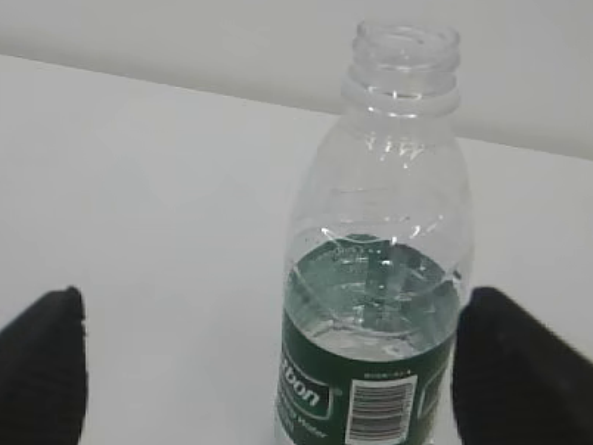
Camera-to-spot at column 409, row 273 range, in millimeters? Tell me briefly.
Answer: Depth: 213 millimeters.
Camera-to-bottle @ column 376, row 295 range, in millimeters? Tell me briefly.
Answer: Depth: 216 millimeters.
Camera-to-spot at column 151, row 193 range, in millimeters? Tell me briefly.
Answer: Depth: 423 millimeters.
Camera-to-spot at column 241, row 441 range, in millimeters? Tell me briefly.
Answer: Depth: 289 millimeters.
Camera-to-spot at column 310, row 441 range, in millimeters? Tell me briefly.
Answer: Depth: 254 millimeters.
